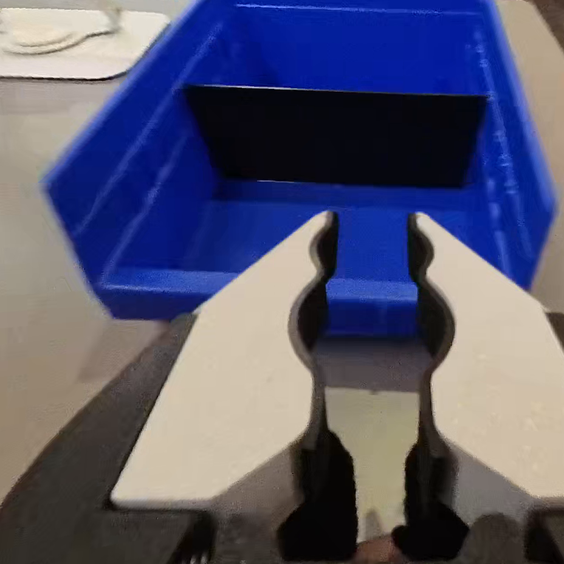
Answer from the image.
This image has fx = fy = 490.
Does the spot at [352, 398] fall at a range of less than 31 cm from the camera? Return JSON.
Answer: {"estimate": true}
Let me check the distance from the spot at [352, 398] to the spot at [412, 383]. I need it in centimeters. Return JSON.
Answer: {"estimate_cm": 3.2}
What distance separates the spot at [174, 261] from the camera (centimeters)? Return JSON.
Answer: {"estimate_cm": 31.9}
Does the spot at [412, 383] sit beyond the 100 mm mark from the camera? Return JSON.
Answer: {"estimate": true}
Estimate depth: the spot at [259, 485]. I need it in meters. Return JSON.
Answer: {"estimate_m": 0.069}
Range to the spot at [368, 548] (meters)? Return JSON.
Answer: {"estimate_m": 0.202}
